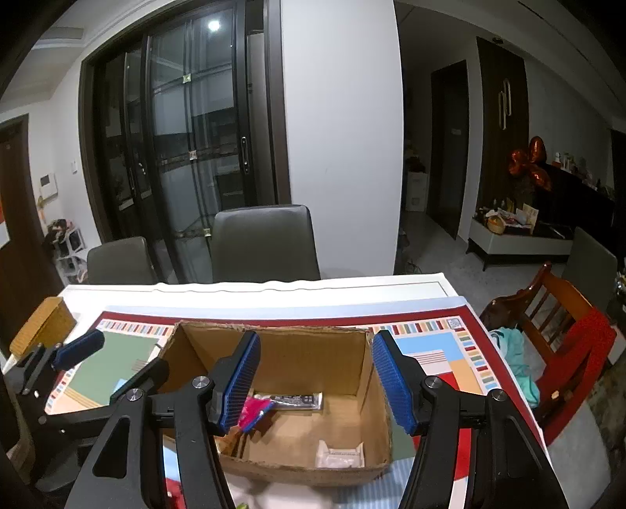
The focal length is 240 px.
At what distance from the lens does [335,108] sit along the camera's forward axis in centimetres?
97.8

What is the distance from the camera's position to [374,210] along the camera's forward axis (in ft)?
4.130

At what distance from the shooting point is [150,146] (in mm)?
1112

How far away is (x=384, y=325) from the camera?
454 millimetres

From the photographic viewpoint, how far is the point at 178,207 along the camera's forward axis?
4.477 ft

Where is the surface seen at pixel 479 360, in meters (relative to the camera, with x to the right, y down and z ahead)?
(0.295, 0.165, 0.344)

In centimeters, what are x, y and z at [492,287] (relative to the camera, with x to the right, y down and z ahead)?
(148.1, 14.8, 164.3)

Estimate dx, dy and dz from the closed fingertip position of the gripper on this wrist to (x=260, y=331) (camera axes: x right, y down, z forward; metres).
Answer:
(-0.062, 0.031, 0.125)

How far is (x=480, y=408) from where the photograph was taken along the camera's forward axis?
0.202ft

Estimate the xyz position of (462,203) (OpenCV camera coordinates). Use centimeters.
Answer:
(158.5, -72.3, 221.1)

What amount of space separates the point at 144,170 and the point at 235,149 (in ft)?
2.323

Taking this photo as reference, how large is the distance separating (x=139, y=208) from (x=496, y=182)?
308.4cm

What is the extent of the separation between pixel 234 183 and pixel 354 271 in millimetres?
895

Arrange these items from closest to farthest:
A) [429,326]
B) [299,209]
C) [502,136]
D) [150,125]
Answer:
[429,326]
[299,209]
[150,125]
[502,136]

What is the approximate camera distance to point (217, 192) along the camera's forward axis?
1.322 metres

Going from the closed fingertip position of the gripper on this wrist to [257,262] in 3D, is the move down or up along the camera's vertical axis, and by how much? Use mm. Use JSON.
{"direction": "up", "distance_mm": 64}

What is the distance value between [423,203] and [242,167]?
9.052 ft

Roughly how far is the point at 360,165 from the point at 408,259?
1.244 metres

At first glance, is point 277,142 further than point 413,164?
No

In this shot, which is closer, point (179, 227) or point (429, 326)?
point (429, 326)

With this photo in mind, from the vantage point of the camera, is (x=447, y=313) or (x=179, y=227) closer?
(x=447, y=313)

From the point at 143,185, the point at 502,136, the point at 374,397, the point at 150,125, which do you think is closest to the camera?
the point at 374,397

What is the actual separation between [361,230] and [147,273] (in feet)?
3.511

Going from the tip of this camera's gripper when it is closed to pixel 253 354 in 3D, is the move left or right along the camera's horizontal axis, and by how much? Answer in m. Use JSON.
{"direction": "left", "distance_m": 0.031}

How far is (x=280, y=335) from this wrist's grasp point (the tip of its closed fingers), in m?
0.136

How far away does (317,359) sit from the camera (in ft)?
0.894

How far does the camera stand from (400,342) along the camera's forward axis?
41.1cm
